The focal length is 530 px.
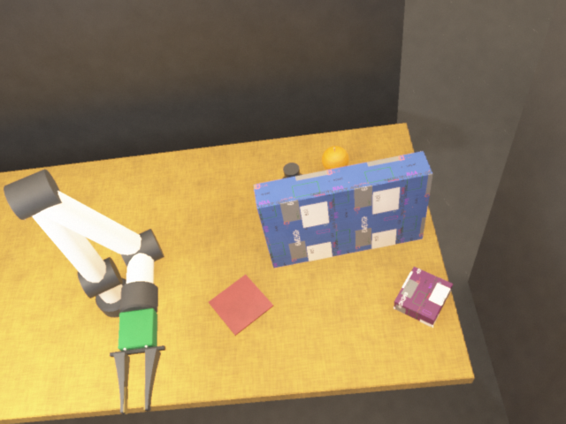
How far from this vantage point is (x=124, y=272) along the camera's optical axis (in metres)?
1.096

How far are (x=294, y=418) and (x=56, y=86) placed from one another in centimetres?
120.9

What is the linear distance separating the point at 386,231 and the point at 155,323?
0.457 metres

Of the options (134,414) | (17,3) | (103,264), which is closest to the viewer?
(103,264)

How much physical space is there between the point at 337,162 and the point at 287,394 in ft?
1.616

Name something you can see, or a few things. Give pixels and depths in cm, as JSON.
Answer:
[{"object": "box", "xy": [423, 296], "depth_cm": 94.9}, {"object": "tile", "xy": [240, 304], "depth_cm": 101.4}]

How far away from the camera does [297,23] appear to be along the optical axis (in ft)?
3.884

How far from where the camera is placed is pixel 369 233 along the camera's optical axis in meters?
1.009

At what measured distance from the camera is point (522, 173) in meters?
1.294

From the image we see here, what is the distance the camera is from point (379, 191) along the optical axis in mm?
910

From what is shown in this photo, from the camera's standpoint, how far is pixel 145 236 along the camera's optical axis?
0.904 meters

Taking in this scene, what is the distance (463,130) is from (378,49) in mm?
1237

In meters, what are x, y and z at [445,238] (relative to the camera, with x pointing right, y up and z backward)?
(0.621, -0.103, -2.031)

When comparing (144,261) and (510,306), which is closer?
(144,261)

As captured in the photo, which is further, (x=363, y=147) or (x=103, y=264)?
(x=363, y=147)

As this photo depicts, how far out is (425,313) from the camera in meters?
0.929

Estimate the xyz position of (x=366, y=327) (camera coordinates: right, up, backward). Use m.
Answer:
(0.151, -0.209, -0.960)

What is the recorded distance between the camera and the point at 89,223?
829 millimetres
